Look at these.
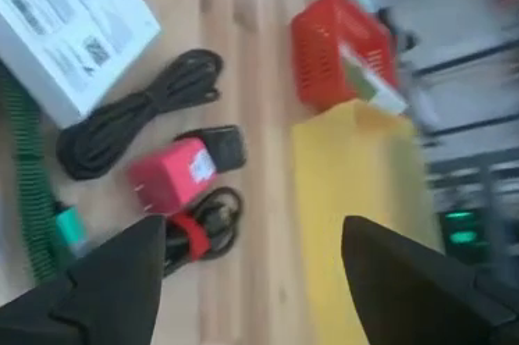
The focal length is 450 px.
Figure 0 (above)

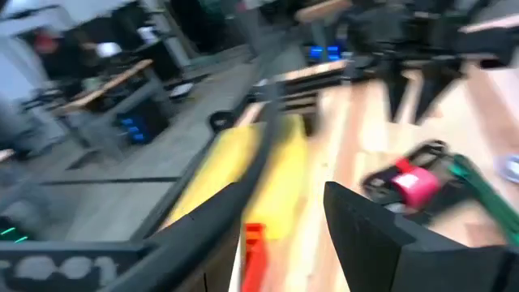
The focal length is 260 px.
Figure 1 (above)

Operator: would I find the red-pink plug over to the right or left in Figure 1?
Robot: right
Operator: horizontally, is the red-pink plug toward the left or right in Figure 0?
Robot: left
